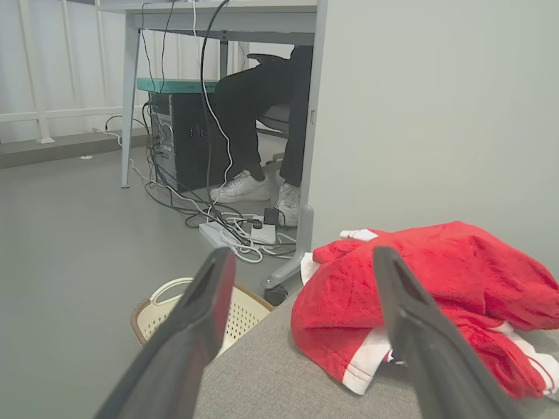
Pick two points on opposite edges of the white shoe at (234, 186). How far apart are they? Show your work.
Real span ≈ 24.0 cm
Edge pixels: (215, 187), (268, 185)
Apparent span = √((268 - 215)² + (187 - 185)²) = 53 px
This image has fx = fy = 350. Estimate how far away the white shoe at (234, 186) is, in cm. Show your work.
Distance from the camera = focal length × real span / apparent span = 350 × 24.0 / 53 = 158.5 cm
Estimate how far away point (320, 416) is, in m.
0.26
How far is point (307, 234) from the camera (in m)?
1.03
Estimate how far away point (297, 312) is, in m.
0.32
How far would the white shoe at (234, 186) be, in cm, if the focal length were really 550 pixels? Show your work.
Distance from the camera = focal length × real span / apparent span = 550 × 24.0 / 53 = 249.1 cm
